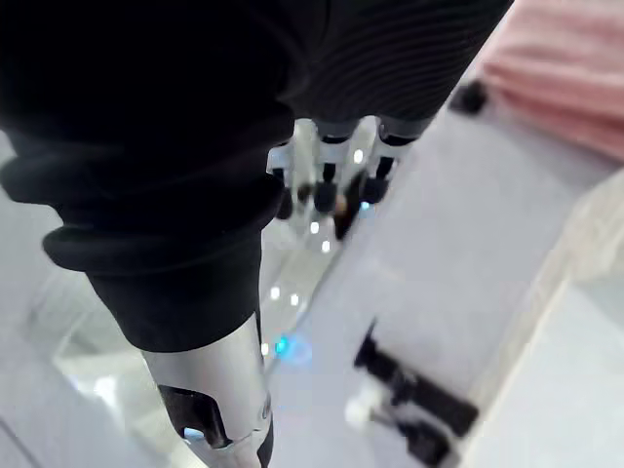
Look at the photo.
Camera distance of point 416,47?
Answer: Roughly 6.0 cm.
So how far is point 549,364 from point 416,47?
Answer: About 45.6 cm, straight-line.
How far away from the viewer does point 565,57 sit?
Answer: 49.9 cm from the camera.
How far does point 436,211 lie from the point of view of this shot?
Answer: The depth is 56.6 cm.
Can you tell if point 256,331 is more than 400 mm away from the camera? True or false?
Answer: False
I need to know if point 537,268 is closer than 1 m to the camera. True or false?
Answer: True
